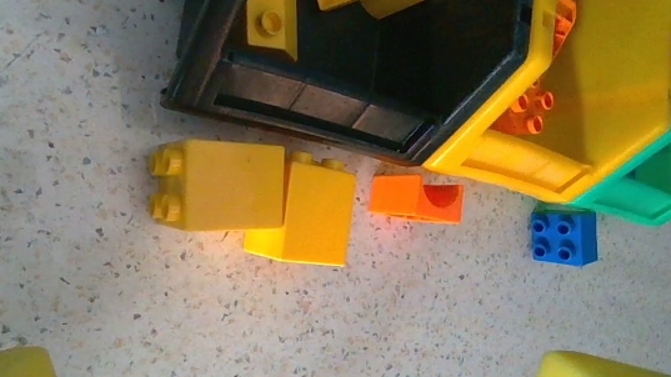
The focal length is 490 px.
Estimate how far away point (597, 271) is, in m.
0.364
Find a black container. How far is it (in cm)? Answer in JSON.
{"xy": [426, 90], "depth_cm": 21.0}
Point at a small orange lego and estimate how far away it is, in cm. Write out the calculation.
Pixel: (404, 196)
Edge pixels: (371, 190), (461, 205)
Span in the image = sqrt((461 - 371)^2 + (205 - 190)^2) = 91 px
True span ≈ 4.3 cm
Distance from the camera = focal length * true span / span in the image = 490 * 4.3 / 91 = 23.2 cm
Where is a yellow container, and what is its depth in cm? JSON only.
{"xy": [609, 78], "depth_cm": 26.3}
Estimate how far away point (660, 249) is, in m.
0.417
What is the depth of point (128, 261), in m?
0.184
